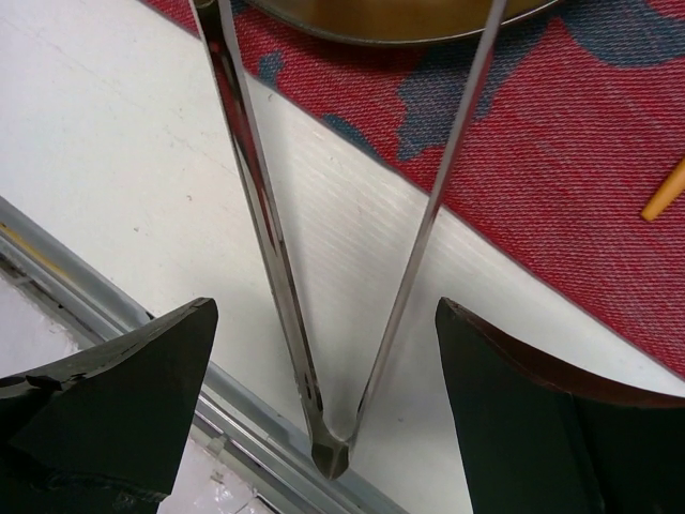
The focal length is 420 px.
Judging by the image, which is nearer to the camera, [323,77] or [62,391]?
[62,391]

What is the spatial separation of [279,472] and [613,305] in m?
0.185

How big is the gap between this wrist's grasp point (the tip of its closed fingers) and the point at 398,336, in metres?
0.063

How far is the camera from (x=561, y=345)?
0.597 feet

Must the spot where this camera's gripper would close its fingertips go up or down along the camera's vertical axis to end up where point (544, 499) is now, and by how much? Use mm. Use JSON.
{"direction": "down", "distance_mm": 26}

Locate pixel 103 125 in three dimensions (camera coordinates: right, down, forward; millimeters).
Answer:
(-126, -72, 218)

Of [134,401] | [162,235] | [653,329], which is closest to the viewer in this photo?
[134,401]

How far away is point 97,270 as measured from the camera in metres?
0.236

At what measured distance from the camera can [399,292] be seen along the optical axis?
0.195m

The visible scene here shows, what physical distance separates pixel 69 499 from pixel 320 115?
6.18 inches

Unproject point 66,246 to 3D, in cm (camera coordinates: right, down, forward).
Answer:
(-15.9, -1.0, 23.9)

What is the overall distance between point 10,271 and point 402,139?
24.7 cm

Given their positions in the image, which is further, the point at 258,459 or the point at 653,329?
the point at 258,459

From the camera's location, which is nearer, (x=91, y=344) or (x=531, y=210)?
(x=531, y=210)

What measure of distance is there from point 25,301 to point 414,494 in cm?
24.9

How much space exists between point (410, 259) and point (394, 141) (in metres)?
0.052

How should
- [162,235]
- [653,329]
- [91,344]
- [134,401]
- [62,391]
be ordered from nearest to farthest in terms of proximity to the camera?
[62,391]
[134,401]
[653,329]
[162,235]
[91,344]

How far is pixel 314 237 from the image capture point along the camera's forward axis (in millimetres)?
201

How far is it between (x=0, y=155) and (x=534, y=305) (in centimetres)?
29.7

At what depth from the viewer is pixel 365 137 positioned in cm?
17.8

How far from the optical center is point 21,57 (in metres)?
0.221

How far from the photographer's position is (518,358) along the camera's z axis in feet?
0.305

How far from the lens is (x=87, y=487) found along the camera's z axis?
0.078 meters

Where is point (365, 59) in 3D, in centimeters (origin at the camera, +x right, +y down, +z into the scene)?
(0.9, -8.3, 17.1)

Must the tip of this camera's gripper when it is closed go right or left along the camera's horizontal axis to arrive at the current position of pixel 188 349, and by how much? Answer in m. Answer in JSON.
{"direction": "left", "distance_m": 0.040}

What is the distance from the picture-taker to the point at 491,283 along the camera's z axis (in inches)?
7.26

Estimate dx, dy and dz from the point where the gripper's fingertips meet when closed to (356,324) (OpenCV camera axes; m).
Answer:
(0.013, 0.013, 0.054)
